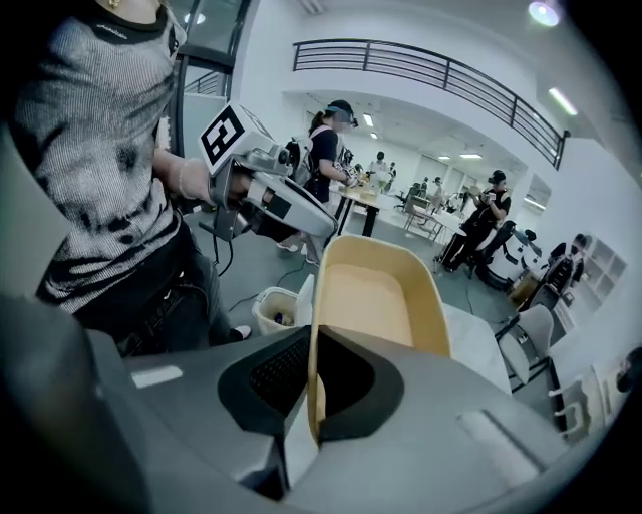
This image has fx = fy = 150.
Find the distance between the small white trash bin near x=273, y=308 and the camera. 0.84 metres.
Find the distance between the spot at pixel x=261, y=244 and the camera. 1.75 metres.
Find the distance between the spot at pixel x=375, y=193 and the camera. 1.35 metres.
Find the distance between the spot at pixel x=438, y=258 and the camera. 2.09 metres.
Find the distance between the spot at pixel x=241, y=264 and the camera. 1.42 metres.
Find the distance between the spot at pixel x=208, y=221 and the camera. 1.91 metres.
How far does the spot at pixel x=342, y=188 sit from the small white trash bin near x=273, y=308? 1.26 metres.
